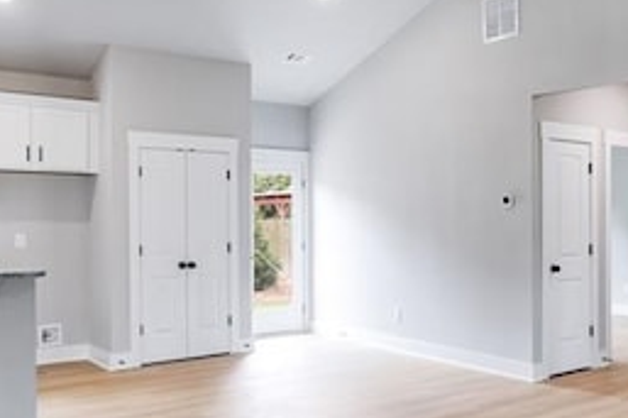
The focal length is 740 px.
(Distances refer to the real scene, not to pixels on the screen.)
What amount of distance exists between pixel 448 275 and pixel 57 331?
3649 mm

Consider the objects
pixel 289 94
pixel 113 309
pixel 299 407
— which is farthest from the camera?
pixel 289 94

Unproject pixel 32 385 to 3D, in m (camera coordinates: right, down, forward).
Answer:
(-1.49, 0.94, 4.08)

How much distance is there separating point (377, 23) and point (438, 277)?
7.99 ft

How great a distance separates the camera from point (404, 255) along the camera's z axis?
716 centimetres

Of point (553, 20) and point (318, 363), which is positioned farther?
point (318, 363)

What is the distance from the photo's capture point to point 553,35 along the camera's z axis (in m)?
5.65

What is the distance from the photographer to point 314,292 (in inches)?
339

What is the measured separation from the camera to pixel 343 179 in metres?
8.01

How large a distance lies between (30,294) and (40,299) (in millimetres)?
2999

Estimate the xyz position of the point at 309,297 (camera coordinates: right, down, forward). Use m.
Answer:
(-0.04, 1.02, 8.66)

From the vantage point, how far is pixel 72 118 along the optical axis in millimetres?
6904

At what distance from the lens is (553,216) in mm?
6015

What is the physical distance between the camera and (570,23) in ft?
18.1

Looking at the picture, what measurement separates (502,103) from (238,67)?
2690mm

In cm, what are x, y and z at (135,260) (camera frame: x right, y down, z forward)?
(-157, 46, 675)

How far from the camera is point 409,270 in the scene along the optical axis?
7.10 m

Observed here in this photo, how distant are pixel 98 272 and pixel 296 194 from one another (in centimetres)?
255

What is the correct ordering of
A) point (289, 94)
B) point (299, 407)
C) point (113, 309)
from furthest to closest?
point (289, 94) > point (113, 309) > point (299, 407)

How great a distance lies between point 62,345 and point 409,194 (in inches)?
139

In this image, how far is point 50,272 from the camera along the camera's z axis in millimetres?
7008

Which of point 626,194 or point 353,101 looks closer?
point 353,101
